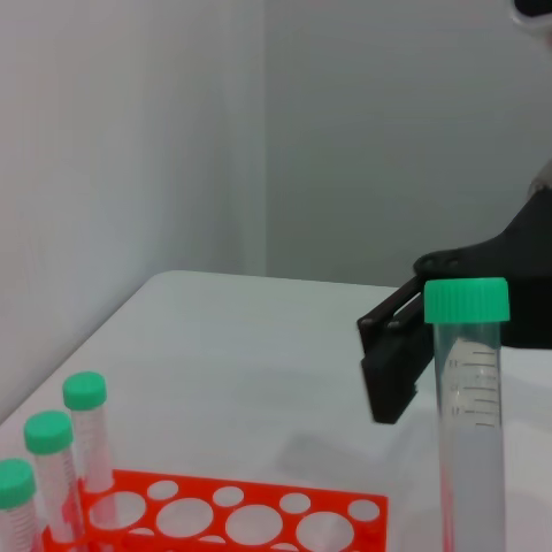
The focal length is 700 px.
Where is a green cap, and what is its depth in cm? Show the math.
Position in the image: (48, 430)
Opposite edges: (45, 412), (51, 453)
Size in the image = √((51 - 45)² + (453 - 412)²) = 41 px
Real size ≈ 1.9 cm
Depth = focal length × real size / size in the image = 700 × 1.9 / 41 = 32.4 cm
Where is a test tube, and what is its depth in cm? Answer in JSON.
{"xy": [7, 480], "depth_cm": 28.3}
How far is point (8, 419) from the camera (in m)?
0.509
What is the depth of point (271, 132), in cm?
102.0
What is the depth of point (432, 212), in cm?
101.2
